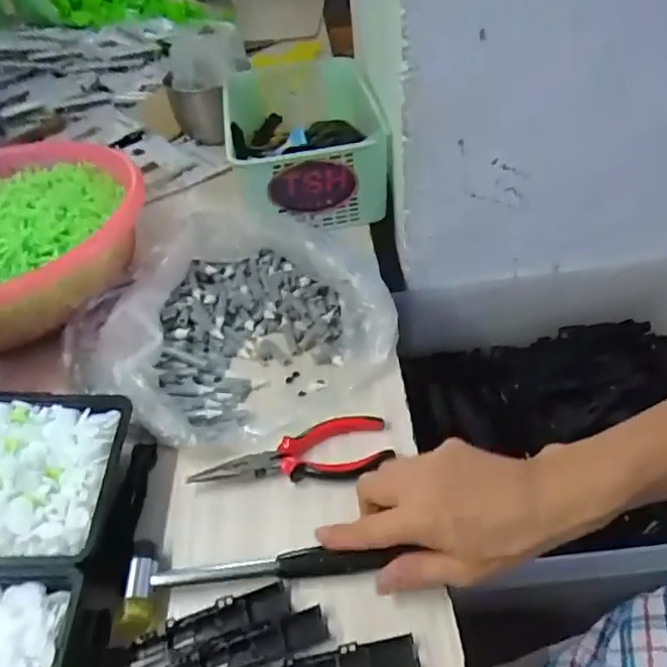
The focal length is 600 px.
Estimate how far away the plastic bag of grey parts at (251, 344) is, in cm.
57.1
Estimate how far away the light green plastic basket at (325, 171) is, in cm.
78.2
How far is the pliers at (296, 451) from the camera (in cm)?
48.1
